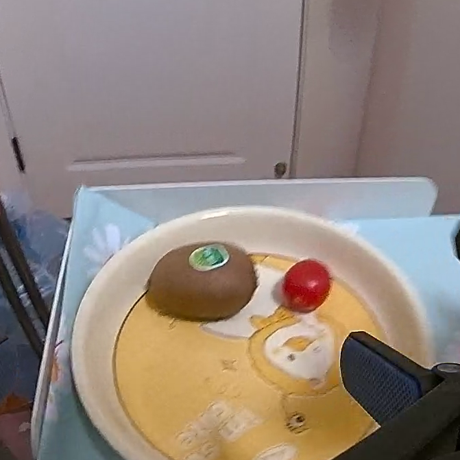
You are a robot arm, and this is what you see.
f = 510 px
[request] Would moving the brown kiwi leftward in the camera view bring it horizontally closer to the red cherry tomato located at (307, 286)?
[reply] no
[request] If a robot used the brown kiwi's position as its estimate of where the red cherry tomato located at (307, 286) is, which way would that estimate be off in the image, right or left?
[reply] left
